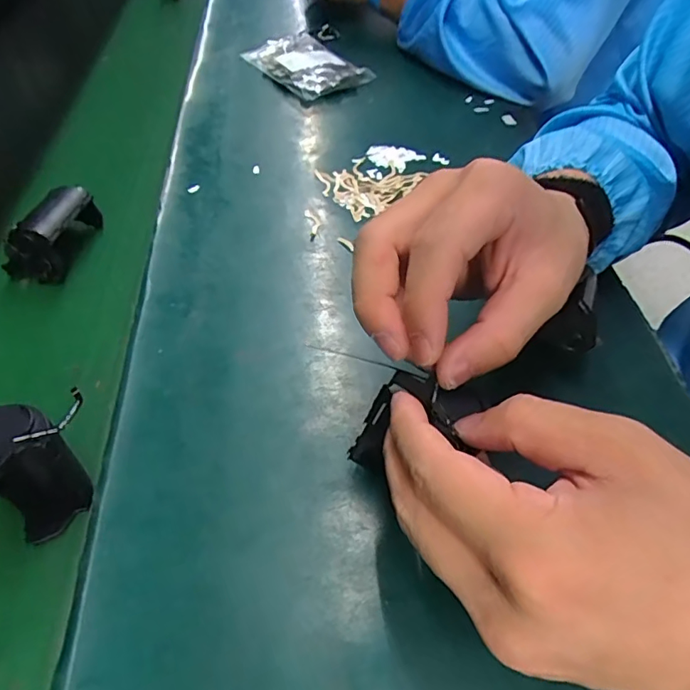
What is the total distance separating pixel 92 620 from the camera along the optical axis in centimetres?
22.2

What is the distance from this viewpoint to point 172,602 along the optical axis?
229 millimetres

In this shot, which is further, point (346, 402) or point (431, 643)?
point (346, 402)

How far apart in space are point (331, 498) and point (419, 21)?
536mm

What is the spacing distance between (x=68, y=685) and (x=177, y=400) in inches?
5.54

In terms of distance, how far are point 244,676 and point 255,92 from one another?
530 mm

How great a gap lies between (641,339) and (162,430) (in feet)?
0.981

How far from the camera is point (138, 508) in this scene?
0.256m

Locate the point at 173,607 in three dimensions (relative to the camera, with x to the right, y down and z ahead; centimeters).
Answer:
(-7.7, 11.9, 22.8)

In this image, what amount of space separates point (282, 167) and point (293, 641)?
38.3 centimetres

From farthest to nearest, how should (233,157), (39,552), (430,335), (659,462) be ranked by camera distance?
(233,157) > (39,552) > (430,335) > (659,462)

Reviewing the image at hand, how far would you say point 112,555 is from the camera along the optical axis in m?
0.239

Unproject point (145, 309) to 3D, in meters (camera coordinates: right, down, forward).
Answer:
(-0.135, -0.024, 0.339)

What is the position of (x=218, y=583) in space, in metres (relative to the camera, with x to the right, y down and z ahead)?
(-0.059, 0.112, 0.235)

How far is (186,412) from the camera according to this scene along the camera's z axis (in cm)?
29.2

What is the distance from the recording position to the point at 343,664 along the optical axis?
0.215 metres

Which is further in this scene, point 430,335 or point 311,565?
point 311,565

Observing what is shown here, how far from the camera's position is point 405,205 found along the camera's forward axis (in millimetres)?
221

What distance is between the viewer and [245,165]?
46.0 cm

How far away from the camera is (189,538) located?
0.249 meters

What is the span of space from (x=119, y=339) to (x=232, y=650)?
0.654 ft

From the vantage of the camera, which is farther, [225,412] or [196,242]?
[196,242]

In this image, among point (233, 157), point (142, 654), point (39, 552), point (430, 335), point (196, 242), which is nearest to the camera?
point (430, 335)
